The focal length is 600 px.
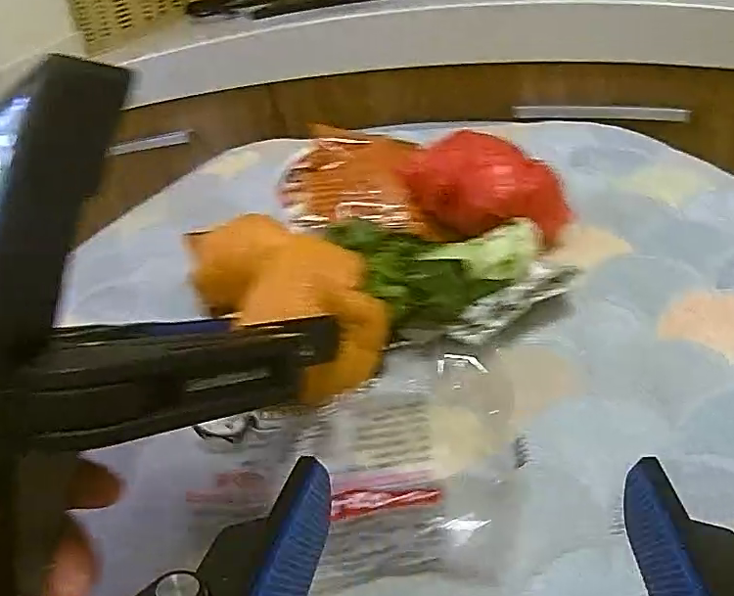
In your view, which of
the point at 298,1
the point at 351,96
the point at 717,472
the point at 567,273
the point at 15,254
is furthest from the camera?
the point at 298,1

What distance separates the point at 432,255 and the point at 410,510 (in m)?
0.113

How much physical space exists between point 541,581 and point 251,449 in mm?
135

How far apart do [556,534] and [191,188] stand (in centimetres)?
39.6

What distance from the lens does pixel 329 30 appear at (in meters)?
0.481

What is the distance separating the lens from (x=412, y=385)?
0.264 m

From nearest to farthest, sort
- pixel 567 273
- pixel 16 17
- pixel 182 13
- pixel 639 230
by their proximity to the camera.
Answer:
pixel 567 273 → pixel 639 230 → pixel 16 17 → pixel 182 13

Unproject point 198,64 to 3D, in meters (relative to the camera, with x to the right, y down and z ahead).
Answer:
(-0.170, -0.224, 0.539)

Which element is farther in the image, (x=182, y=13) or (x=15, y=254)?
(x=182, y=13)

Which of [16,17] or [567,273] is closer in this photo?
[567,273]

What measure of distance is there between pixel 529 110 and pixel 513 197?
8.54 inches

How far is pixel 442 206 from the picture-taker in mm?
310

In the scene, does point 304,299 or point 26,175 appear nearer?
point 26,175

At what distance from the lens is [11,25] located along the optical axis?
642 mm

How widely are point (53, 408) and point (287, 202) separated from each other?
0.774 ft

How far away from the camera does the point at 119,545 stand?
229 millimetres

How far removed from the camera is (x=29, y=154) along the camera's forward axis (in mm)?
131

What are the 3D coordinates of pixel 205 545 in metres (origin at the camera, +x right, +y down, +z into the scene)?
(-0.068, 0.096, 0.221)

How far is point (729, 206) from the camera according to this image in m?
0.316

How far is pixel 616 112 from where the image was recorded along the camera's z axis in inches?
17.44

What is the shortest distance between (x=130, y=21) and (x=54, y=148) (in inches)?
29.79

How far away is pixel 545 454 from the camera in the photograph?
218 mm

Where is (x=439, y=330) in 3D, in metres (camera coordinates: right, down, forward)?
(0.033, 0.015, 0.271)
